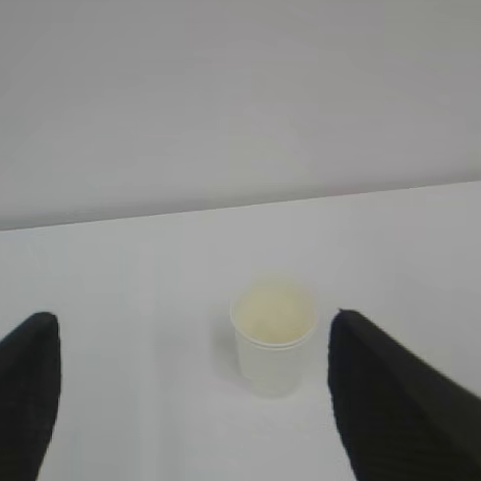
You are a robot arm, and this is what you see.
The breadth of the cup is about 60mm.
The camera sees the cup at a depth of 442mm.
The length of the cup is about 96mm.
